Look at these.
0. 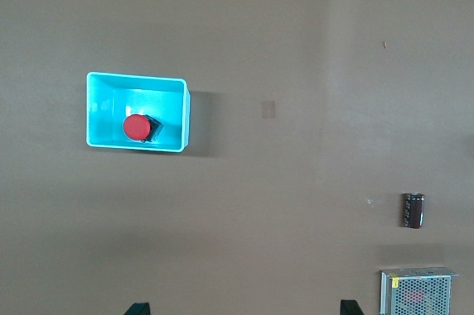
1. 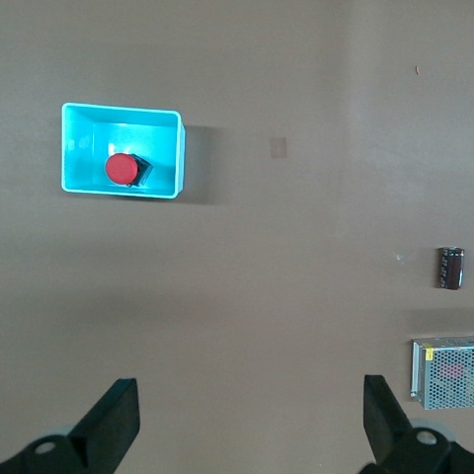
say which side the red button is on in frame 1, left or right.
Left.
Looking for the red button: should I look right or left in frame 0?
Left.
